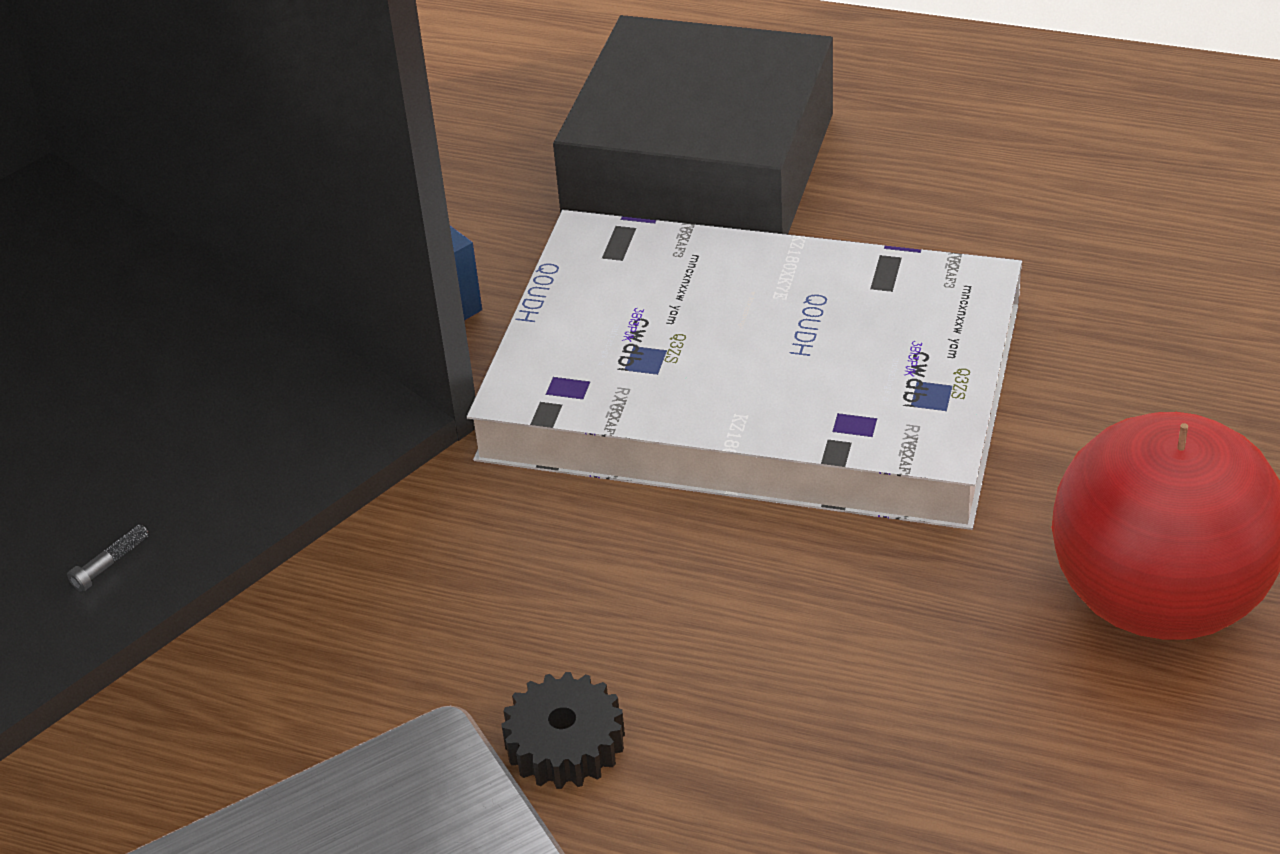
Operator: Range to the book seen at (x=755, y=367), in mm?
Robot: 846 mm
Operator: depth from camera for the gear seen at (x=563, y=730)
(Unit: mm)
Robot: 733 mm
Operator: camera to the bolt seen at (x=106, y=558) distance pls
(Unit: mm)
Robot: 798 mm
